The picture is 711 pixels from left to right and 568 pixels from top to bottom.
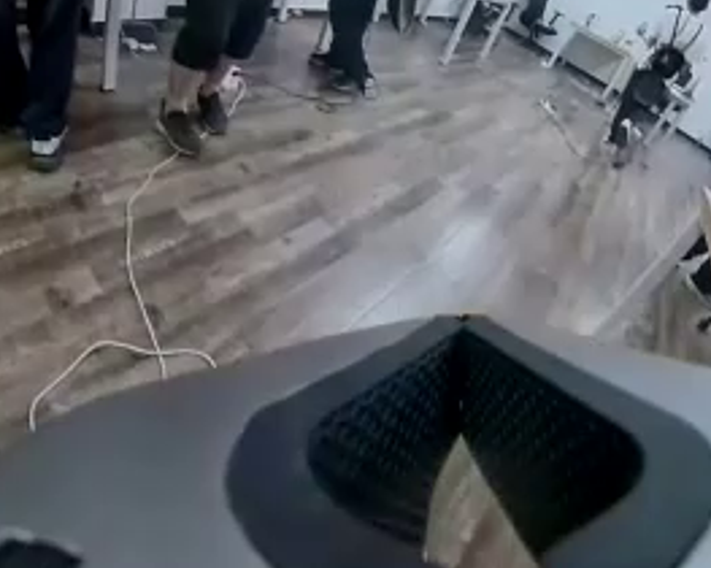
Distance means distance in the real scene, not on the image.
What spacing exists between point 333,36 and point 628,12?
551.0cm

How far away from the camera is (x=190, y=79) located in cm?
143.3

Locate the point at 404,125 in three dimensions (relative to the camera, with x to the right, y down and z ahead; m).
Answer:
(0.268, -0.925, 2.303)

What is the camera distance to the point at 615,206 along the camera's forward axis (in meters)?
2.489

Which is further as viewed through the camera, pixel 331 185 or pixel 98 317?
pixel 331 185

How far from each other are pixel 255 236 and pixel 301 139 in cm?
68.5

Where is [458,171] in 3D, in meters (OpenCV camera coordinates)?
(0.551, -0.594, 2.132)

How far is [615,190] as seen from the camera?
2.698 m

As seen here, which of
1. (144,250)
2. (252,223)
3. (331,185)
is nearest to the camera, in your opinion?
(144,250)

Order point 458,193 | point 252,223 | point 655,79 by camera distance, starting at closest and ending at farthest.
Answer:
point 252,223 → point 458,193 → point 655,79

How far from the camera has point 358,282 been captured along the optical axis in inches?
56.37

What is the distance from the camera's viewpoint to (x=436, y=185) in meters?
1.978

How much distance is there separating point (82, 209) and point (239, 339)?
638 mm

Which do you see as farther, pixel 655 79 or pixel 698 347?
pixel 655 79

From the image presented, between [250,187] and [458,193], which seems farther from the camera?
[458,193]

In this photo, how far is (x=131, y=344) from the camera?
1.066 metres

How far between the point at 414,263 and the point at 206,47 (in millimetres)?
1104

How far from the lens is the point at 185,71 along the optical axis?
54.91 inches

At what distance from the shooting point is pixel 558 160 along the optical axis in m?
2.709

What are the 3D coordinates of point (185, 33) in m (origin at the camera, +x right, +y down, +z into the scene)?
(-0.659, -0.825, 1.272)

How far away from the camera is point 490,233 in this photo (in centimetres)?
184.0

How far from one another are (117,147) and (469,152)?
1.852 meters

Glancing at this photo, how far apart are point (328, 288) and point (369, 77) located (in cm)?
169.2
